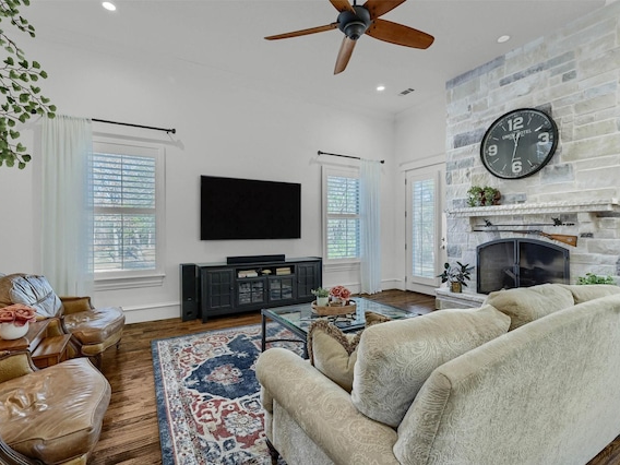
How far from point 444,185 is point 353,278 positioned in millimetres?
2150

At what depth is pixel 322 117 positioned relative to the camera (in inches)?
211

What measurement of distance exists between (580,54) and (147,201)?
5038 mm

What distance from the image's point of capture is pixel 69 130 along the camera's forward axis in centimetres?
351

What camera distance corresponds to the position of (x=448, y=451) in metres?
0.94

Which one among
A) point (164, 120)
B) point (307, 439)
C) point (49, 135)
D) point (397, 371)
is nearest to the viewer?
point (397, 371)

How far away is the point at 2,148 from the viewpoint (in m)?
0.80

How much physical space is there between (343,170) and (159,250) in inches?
124

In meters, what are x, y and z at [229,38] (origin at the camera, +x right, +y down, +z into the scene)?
(-0.91, -2.20, 3.67)

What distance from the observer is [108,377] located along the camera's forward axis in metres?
2.56

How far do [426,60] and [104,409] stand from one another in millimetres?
4720

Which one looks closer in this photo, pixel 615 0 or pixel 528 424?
pixel 528 424

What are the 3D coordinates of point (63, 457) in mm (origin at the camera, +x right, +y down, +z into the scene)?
(-938, 859, 1210)

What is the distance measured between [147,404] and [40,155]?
298cm

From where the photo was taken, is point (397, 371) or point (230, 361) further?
point (230, 361)

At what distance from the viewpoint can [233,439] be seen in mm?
1853

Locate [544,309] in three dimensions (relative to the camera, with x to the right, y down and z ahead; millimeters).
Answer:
(956, 315, 1369)

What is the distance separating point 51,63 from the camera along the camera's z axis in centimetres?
350

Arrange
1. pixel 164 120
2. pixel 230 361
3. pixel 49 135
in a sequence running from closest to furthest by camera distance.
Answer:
pixel 230 361 → pixel 49 135 → pixel 164 120

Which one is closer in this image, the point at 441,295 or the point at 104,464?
the point at 104,464

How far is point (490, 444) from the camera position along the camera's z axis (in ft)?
3.43

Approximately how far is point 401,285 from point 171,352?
431 centimetres

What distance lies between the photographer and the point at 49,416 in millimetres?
1313
